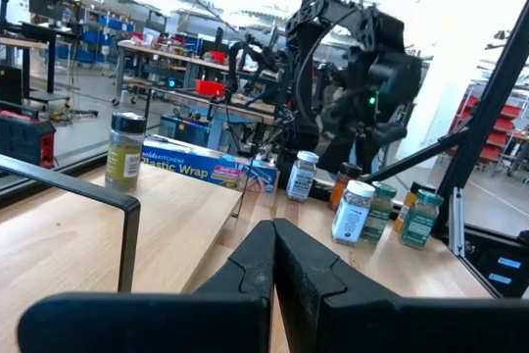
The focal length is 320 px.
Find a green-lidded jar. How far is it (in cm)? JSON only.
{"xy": [424, 210], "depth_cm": 60.0}
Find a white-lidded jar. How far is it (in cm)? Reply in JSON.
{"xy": [350, 219], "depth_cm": 54.0}
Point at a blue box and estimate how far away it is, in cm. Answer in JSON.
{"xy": [211, 166], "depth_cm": 67.4}
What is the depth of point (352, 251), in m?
0.539
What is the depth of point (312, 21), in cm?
71.3
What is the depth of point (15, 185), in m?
0.457
